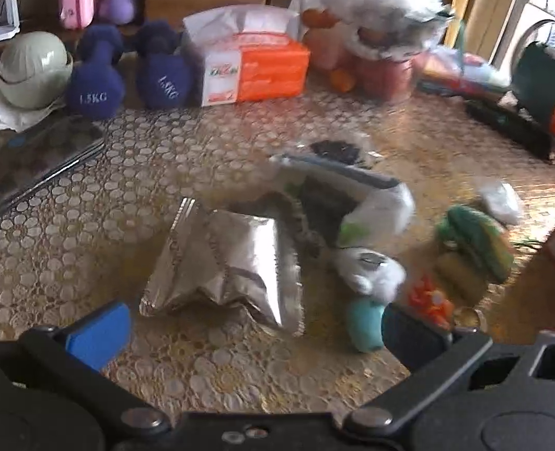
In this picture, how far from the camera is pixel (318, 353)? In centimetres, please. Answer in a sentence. Its depth is about 24.5 cm.
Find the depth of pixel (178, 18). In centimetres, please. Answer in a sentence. It's 138.0 cm away.
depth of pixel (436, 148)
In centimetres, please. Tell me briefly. 45.2 cm.
